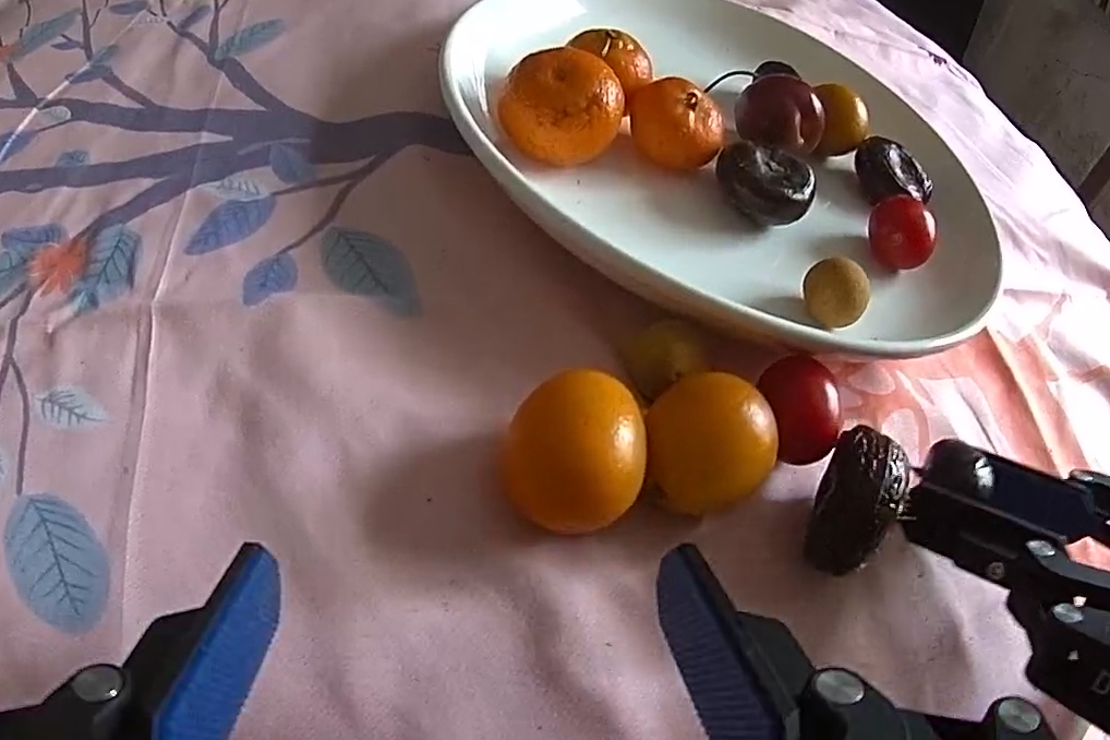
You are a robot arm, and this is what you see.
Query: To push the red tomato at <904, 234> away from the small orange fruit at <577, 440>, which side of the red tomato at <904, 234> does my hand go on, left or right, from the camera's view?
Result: Left
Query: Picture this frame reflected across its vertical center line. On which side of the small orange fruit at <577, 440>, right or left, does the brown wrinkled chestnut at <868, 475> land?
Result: Left
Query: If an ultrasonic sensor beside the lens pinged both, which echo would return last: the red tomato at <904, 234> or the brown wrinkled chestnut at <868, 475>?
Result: The red tomato
